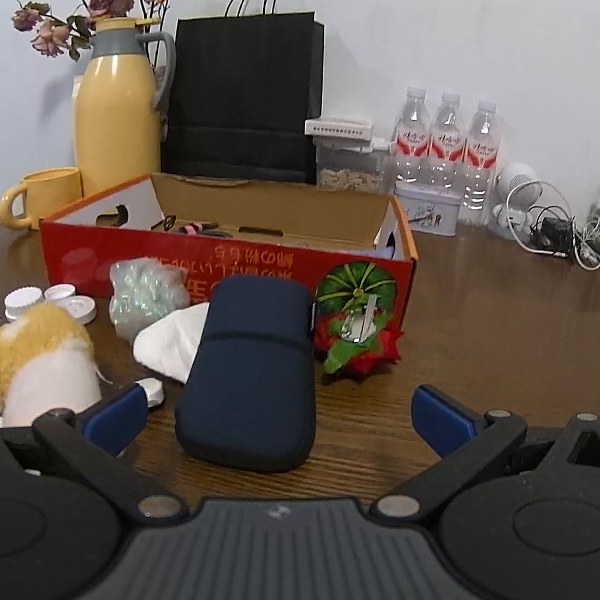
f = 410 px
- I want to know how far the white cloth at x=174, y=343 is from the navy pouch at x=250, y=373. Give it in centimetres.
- They're about 6.4 cm apart.
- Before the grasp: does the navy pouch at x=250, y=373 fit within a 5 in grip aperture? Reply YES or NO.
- YES
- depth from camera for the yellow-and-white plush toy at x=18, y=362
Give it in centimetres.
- Close to 18.1 cm.
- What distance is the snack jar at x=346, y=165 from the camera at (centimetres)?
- 59.5 cm from the camera.
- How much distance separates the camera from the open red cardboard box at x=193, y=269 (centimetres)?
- Roughly 30.9 cm.
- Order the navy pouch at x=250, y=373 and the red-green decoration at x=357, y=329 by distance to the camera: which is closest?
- The navy pouch.
